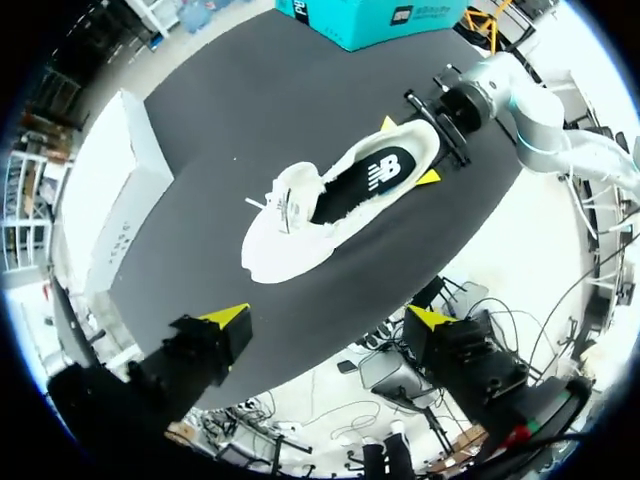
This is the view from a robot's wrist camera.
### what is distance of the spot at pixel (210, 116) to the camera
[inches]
11.6 in

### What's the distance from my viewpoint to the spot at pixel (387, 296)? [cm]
30.9 cm

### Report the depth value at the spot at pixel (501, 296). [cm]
110.9 cm

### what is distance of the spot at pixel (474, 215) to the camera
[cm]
30.6 cm

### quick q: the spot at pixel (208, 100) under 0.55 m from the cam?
yes

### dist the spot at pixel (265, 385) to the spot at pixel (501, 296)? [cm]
164.5 cm

